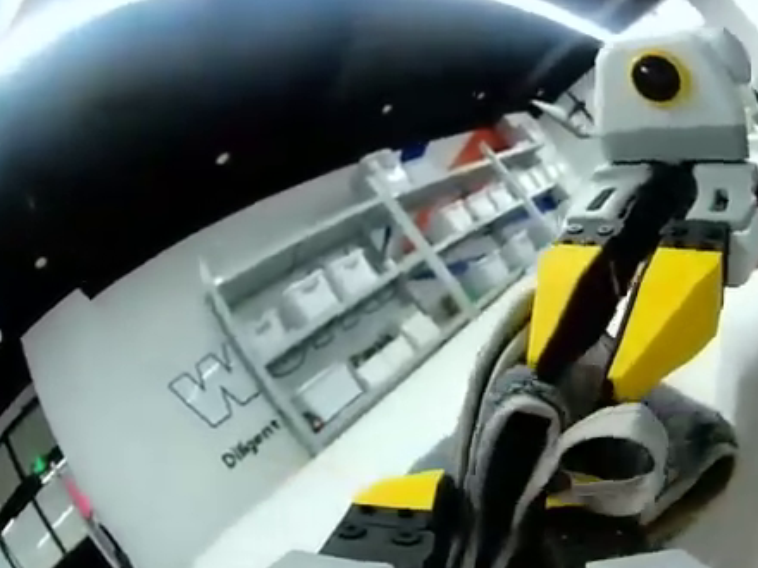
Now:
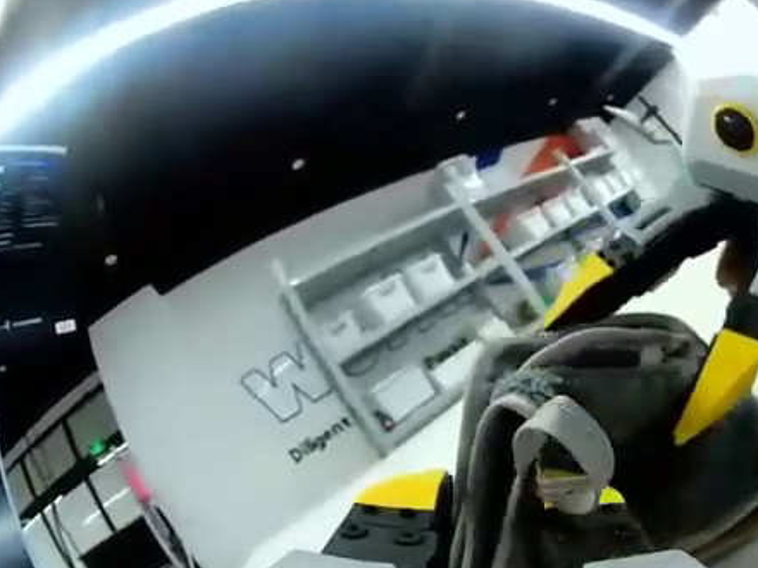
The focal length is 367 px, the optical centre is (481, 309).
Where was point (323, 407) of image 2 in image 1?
[251, 409]
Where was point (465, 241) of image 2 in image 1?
[388, 236]
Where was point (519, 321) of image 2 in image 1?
[443, 315]
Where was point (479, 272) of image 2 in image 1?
[402, 267]
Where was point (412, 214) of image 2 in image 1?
[335, 208]
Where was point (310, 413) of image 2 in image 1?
[240, 417]
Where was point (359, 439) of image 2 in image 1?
[289, 441]
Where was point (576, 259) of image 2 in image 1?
[499, 252]
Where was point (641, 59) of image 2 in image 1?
[572, 55]
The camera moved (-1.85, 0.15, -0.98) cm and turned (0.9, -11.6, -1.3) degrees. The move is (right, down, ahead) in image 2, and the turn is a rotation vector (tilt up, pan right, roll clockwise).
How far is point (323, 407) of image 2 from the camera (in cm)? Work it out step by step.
Same point in image 1: (251, 409)
Lens distortion: too large to triangulate
Depth by eye ~ 243.9 cm
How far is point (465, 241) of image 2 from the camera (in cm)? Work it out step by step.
Same point in image 1: (388, 236)
Lens distortion: small
With the camera's turn undone = (388, 236) rotated by (-0.9, 11.6, 1.3) degrees = (466, 243)
Disparity in y = 243 - 241 = 2 px, too small to triangulate
Depth by eye ~ 347.6 cm
